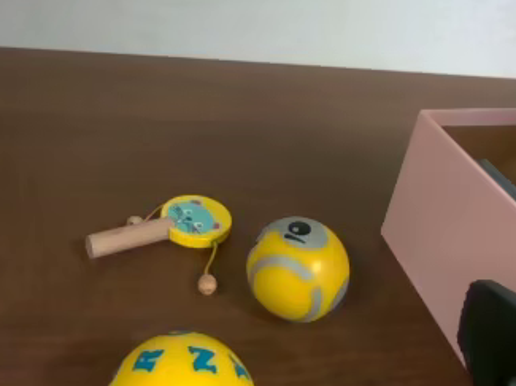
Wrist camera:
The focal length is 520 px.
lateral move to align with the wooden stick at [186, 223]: 2 cm left
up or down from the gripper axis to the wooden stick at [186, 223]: down
